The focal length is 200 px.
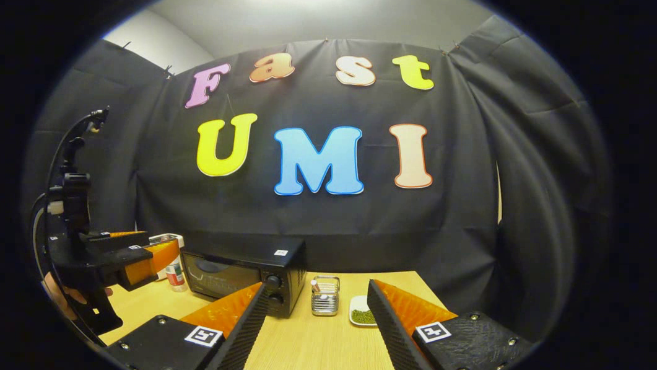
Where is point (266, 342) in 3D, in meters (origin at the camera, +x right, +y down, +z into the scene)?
(-0.124, 0.374, 0.275)

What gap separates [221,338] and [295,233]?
0.690 meters

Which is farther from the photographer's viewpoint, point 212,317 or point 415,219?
point 415,219

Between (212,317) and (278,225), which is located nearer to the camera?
(212,317)

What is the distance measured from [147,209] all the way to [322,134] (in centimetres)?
103.3

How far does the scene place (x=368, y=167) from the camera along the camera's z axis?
0.728 metres

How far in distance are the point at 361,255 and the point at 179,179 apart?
91.6cm

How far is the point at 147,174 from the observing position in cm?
77.0

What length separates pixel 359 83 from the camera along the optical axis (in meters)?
0.771

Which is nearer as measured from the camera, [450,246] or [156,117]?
[450,246]

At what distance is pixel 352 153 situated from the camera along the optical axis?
2.412ft

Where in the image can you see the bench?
(319, 359)

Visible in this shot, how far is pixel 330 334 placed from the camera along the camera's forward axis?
31.8 cm

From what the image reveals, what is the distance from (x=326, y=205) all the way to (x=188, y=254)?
1.654 ft

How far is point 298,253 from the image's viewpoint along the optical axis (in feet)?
1.645

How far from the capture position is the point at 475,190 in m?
0.650

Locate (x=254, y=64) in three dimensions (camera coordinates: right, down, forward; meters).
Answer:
(-0.374, -0.757, 0.831)

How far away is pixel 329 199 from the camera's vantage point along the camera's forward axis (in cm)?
72.8
